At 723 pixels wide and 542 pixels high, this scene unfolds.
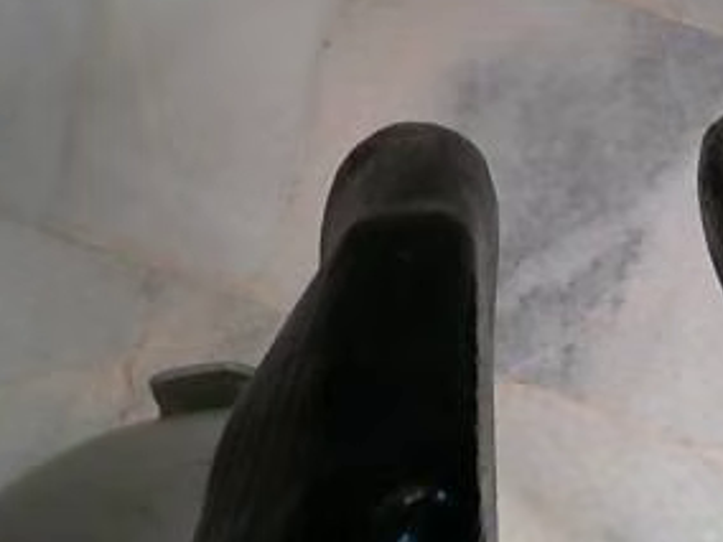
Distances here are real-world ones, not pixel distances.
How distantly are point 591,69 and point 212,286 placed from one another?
275 mm

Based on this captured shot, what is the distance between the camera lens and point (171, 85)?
665mm

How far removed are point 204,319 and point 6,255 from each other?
13.3 cm

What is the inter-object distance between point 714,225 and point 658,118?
0.558 meters

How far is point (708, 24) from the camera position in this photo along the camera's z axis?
616 millimetres

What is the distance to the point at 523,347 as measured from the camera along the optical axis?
64.5 centimetres

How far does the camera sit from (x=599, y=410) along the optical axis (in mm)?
641

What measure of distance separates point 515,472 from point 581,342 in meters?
0.091

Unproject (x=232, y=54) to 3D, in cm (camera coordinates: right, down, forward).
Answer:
(-8.0, -13.7, 65.8)

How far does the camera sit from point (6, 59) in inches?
26.72

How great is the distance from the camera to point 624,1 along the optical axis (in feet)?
2.040

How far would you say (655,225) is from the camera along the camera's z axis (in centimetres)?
62.8

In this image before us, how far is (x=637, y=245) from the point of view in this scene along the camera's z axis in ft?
2.069

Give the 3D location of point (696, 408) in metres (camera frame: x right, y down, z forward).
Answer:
(0.210, 0.087, 0.632)

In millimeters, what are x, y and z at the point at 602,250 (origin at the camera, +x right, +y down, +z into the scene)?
(151, -12, 634)

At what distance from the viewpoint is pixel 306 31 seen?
65.1cm
